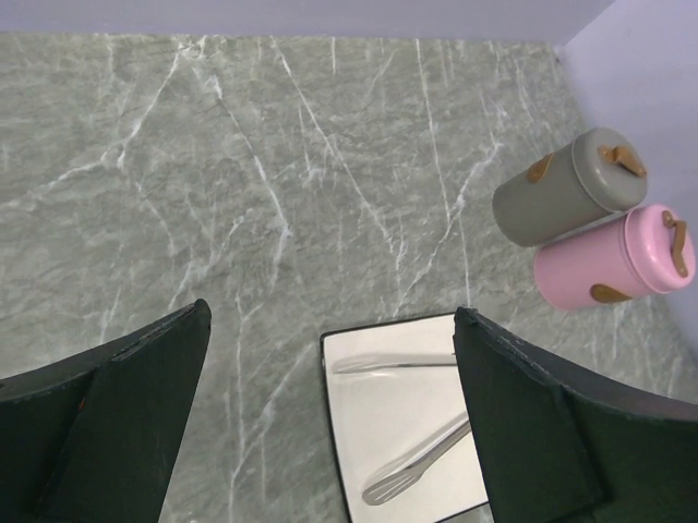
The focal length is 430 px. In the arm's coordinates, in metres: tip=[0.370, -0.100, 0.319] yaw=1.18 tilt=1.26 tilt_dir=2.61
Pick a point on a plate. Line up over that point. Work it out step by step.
Plate: pixel (372, 402)
Where the gripper would land: (217, 380)
Offset right in the picture ~ 0.161 m
Offset up in the picture ~ -0.016 m
Picture right, in the arm's axes = (cos(yaw), sin(yaw)) = (cos(1.18), sin(1.18)) = (0.381, 0.925)
Picture up, in the arm's axes = (-sin(yaw), cos(yaw)) = (-0.925, 0.381)
Move = offset right * picture right + offset up * picture up = 0.161 * (0.381, 0.925) + (-0.016) * (-0.925, 0.381) = (0.076, 0.143) m
New position = tip + move = (0.370, -0.100) + (0.076, 0.143) = (0.446, 0.043) m
Length of the move = sqrt(0.076**2 + 0.143**2) = 0.162 m
Lined up to begin with (within 0.02 m)? 0.162 >= 0.02, so no
